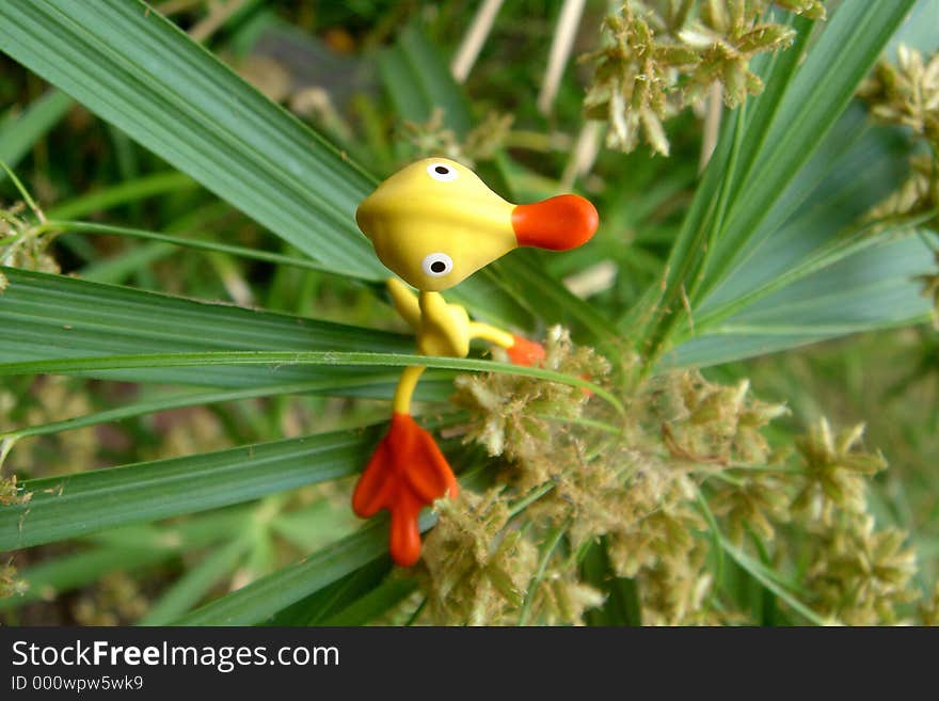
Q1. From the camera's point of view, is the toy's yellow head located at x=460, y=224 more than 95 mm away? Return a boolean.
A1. True

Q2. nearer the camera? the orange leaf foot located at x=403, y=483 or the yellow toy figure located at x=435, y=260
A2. The yellow toy figure.

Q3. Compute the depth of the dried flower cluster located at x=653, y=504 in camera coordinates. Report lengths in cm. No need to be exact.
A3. 18 cm.

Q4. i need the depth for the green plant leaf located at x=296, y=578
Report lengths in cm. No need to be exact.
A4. 18 cm.

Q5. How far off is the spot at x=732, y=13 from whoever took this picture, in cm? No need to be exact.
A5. 16 cm.

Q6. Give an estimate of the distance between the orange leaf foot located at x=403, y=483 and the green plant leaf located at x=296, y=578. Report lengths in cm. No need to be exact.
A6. 2 cm.

